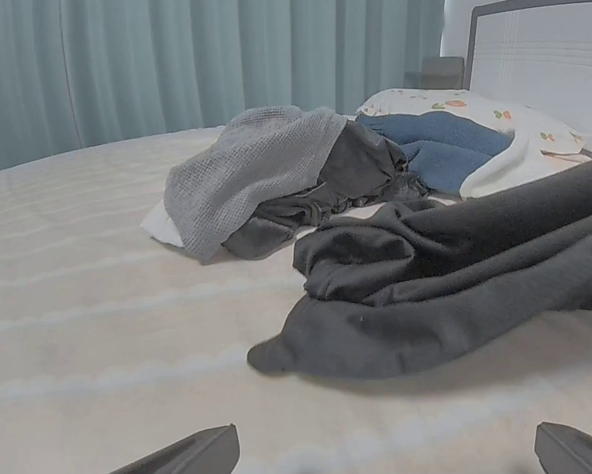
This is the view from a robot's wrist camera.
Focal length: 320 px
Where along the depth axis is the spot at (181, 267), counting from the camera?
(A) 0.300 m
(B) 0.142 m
(A)
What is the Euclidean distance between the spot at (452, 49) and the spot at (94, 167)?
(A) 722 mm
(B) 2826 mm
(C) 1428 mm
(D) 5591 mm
(C)
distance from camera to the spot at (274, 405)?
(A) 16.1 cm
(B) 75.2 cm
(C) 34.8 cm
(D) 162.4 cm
(A)
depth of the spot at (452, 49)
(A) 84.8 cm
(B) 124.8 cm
(B)
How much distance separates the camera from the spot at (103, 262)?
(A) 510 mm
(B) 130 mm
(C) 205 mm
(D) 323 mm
(D)
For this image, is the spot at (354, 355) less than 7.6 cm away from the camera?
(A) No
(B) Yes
(A)
